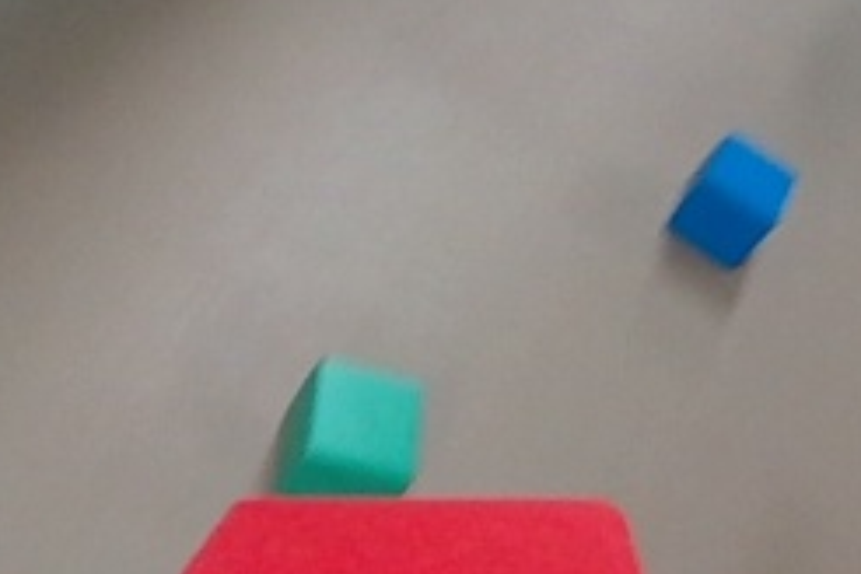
Q: To keep a tool well away from the green cube at x=358, y=418, on which side of the blue cube at x=733, y=208 should it wait, right or left in the image?
A) left
B) right
A: B) right
Q: Would light from a torch held at the blue cube at x=733, y=208 have to travel right or left across the picture to reach the green cube at x=358, y=418?
A) right
B) left
A: B) left
